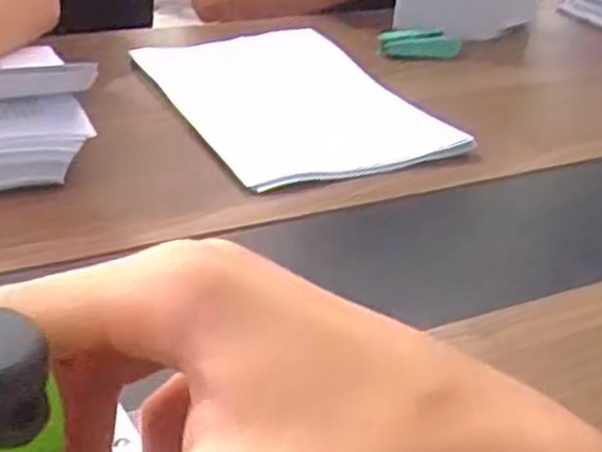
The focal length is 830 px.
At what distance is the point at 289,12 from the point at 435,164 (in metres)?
0.483

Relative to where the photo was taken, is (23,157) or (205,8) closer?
(23,157)

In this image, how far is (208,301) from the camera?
170 mm

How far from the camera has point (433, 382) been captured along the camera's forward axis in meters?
0.172

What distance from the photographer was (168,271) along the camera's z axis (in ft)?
0.567

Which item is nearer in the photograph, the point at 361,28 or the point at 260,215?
the point at 260,215

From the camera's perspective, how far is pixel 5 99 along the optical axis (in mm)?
646

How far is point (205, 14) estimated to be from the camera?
1211 millimetres

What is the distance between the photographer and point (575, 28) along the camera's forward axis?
4.300 feet

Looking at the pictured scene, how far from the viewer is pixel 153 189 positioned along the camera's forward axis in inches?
25.11

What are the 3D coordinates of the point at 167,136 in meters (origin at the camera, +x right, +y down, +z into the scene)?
(-0.115, -0.077, 0.715)

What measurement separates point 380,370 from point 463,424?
0.020m

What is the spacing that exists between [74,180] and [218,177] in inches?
4.40

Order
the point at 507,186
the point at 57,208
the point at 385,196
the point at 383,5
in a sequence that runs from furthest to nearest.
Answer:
the point at 383,5 → the point at 507,186 → the point at 385,196 → the point at 57,208

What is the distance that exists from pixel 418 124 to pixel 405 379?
0.611 meters

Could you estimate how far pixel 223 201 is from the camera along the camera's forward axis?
2.083 ft

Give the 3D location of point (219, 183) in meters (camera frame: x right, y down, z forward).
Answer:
(-0.064, -0.034, 0.655)

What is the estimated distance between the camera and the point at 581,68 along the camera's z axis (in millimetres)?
1329

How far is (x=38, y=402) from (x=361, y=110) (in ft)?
2.166

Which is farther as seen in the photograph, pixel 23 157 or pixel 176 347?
pixel 23 157

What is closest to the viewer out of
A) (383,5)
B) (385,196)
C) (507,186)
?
(385,196)

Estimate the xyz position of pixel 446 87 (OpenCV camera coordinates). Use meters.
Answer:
(0.169, -0.162, 0.987)

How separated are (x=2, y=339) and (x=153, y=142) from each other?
0.548 m
